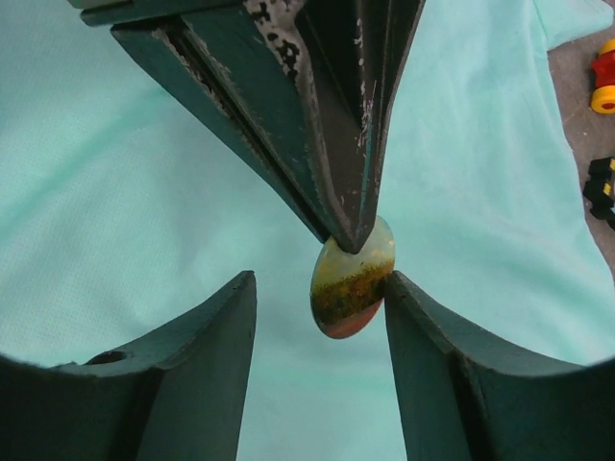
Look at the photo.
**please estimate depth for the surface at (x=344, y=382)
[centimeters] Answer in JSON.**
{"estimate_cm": 23.5}

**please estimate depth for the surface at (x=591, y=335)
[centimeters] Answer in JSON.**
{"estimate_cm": 34.0}

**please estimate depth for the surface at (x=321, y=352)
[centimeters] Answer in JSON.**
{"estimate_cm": 22.9}

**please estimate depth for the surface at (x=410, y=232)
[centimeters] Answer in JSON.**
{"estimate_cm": 26.2}

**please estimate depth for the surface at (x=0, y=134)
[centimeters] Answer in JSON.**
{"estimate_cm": 16.4}

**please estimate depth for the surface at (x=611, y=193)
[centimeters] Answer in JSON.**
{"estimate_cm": 34.4}

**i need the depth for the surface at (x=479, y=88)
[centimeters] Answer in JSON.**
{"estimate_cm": 29.4}

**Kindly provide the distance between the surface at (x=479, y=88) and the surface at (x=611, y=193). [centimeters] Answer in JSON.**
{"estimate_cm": 16.2}

